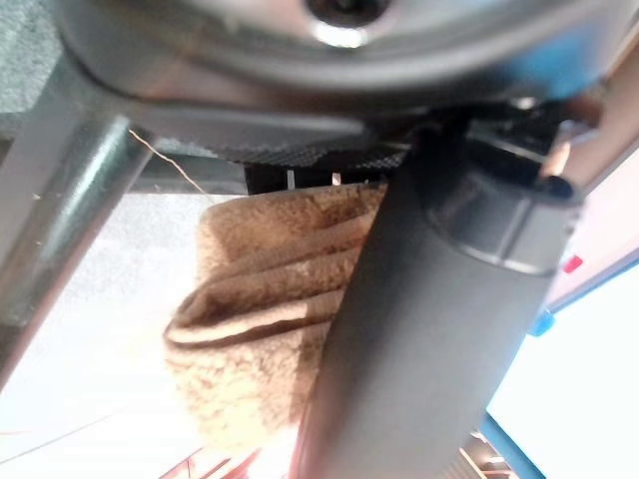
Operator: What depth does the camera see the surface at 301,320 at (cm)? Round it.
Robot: Around 8 centimetres.
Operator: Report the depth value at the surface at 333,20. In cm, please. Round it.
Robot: Around 4 centimetres.
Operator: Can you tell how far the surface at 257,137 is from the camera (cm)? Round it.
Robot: Around 6 centimetres.
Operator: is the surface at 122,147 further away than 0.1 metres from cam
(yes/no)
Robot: Yes.
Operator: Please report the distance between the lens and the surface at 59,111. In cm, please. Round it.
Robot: Around 16 centimetres.
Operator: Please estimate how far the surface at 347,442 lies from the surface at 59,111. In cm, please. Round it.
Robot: Around 21 centimetres.
